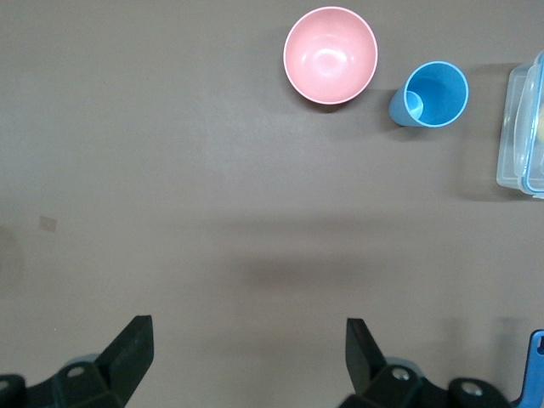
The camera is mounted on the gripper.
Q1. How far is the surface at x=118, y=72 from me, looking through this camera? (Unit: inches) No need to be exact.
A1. The depth is 21 in.

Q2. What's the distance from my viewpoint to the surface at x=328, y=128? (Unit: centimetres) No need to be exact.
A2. I'd say 53 cm.

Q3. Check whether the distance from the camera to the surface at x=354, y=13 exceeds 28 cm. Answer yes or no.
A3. Yes

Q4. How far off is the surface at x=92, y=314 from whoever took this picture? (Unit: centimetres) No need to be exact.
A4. Roughly 58 cm from the viewpoint.

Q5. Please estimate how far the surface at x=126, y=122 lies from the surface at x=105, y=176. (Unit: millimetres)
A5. Close to 96 mm.

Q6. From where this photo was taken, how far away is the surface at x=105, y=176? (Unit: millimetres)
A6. Roughly 551 mm from the viewpoint.

